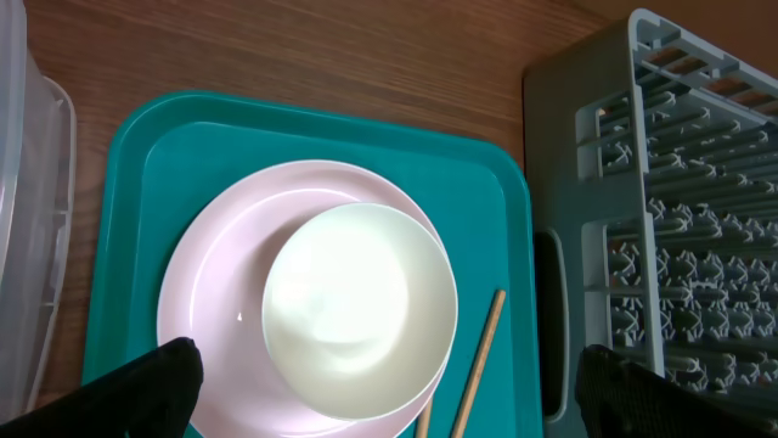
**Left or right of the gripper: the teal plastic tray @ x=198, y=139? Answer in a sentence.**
Relative to my fingers, the teal plastic tray @ x=198, y=139 is on my left.

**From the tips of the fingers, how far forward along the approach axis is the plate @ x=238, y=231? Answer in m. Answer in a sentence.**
The gripper's remaining advance to be level with the plate @ x=238, y=231 is 0.138 m.

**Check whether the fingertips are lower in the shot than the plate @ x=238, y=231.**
Yep.

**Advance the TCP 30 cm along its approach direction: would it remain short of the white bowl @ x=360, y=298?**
nope

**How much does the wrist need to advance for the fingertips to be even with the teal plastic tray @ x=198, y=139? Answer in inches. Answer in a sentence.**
To be level with the teal plastic tray @ x=198, y=139, the gripper must still advance 6.6 in.

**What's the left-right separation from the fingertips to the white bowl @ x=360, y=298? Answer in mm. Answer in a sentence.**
With respect to the gripper tips, the lateral displacement of the white bowl @ x=360, y=298 is 20 mm left.

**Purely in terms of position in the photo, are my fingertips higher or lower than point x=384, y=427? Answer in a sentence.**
The fingertips are higher in the photo.

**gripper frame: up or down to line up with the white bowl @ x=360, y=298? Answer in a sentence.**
To aim directly at the white bowl @ x=360, y=298, the end effector must shift, in its own frame, down.

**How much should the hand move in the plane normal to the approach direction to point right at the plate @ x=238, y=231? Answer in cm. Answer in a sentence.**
To center the plate @ x=238, y=231 on the tool axis, the gripper moves 9.0 cm left and 3.8 cm down.

